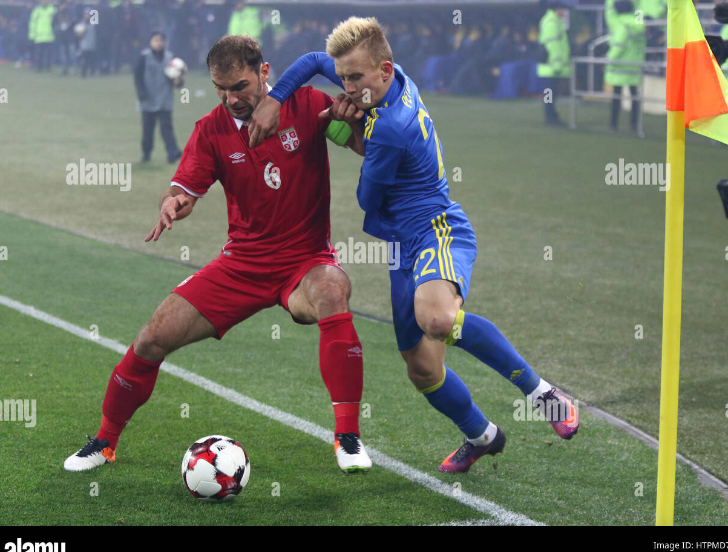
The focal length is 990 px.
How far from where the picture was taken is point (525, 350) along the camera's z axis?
21.2 feet

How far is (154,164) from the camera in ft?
49.3

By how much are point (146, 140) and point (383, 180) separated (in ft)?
38.6

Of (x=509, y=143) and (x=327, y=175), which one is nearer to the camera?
(x=327, y=175)

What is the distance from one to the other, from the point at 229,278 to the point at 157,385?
1.56 metres

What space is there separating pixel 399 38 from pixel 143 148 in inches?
496

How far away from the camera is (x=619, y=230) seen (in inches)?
404

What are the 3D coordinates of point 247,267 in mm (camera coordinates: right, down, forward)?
(-508, -38, 4315)

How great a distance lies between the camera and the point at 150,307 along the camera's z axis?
7.42 metres

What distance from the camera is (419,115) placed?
414 centimetres

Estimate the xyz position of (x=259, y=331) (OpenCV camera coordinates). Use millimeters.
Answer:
(-729, 386, 6906)

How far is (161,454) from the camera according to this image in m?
4.55

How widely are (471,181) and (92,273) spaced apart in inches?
244

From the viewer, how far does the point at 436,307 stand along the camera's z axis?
12.8 ft

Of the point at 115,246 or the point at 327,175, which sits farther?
the point at 115,246

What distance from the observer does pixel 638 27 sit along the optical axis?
686 inches

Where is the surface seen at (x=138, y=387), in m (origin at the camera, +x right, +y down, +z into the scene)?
(-0.97, 0.48, 4.25)

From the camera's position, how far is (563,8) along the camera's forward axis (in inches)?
770

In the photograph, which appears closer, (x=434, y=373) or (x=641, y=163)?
(x=434, y=373)

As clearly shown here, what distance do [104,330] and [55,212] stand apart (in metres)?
5.09
